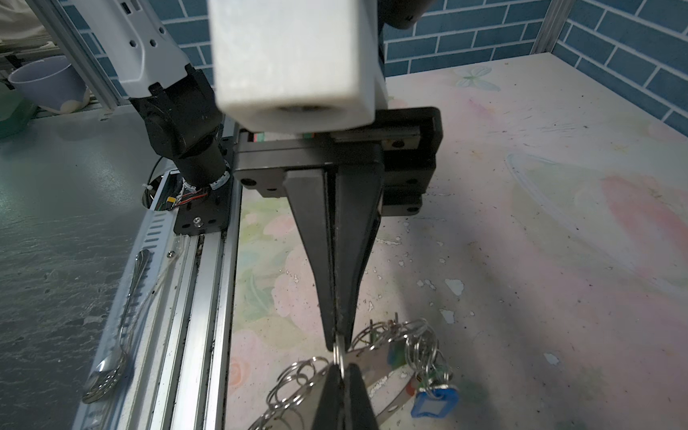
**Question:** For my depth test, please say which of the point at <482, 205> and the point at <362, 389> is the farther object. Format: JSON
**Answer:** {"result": "point at <482, 205>"}

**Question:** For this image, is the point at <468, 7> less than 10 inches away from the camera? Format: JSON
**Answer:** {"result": false}

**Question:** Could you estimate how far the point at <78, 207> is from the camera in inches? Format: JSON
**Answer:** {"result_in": 16.1}

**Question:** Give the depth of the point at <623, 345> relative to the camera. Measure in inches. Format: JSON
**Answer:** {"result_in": 10.2}

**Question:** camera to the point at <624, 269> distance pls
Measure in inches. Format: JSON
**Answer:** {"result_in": 12.1}

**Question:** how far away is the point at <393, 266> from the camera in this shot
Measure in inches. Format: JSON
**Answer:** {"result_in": 12.7}

